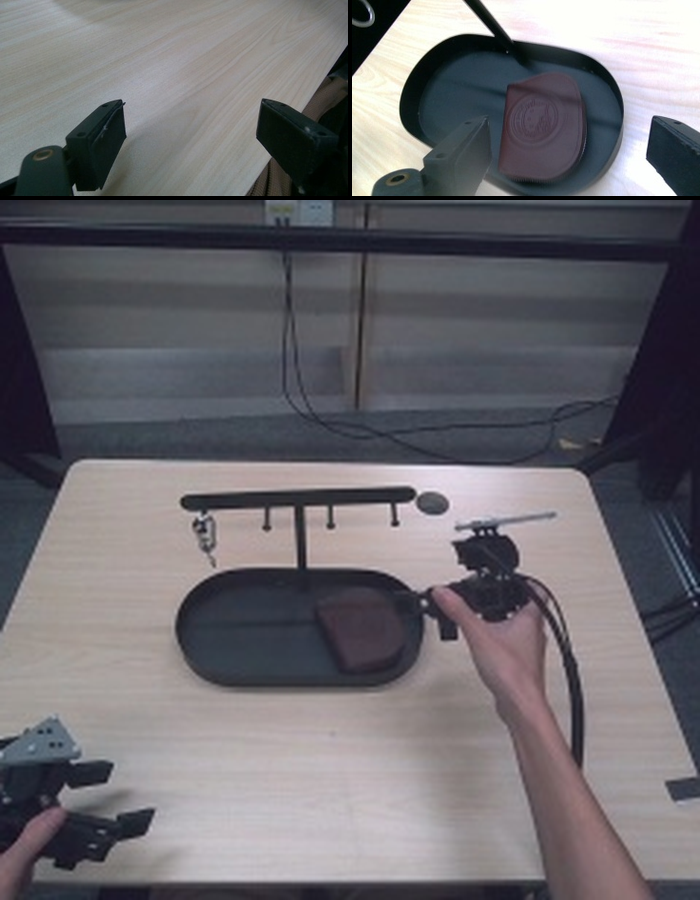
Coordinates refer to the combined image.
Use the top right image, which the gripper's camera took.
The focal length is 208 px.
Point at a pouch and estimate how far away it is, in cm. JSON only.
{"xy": [544, 126], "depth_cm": 19.3}
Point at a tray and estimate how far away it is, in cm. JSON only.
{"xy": [421, 85], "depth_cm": 30.6}
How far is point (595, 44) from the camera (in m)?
0.24
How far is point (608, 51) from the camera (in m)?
0.23
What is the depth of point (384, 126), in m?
0.32
